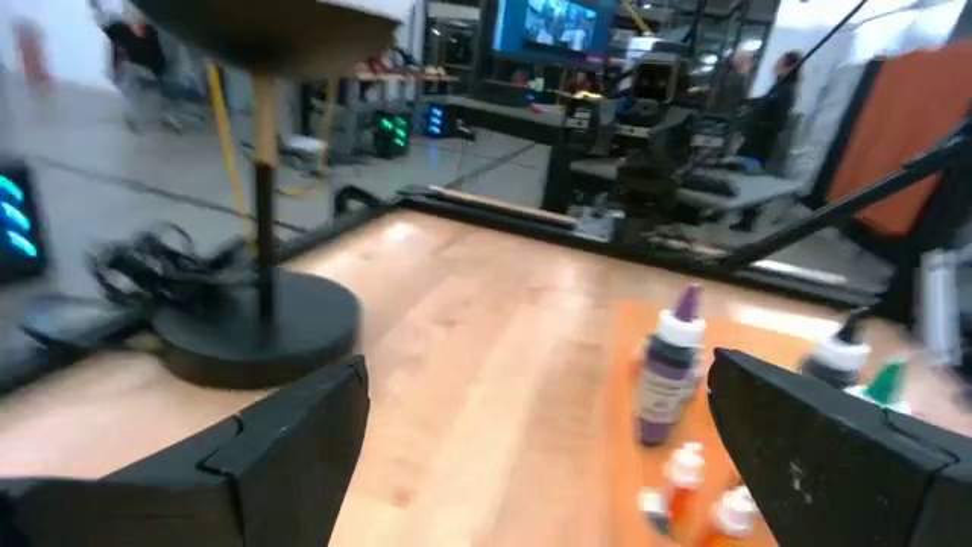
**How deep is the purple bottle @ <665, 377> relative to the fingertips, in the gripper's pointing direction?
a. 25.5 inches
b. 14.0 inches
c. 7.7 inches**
c. 7.7 inches

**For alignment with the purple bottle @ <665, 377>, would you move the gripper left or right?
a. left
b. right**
b. right

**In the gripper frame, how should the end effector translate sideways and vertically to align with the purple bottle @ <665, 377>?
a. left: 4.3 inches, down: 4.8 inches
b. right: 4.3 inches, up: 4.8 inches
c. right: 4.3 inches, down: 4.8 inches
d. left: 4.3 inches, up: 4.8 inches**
c. right: 4.3 inches, down: 4.8 inches

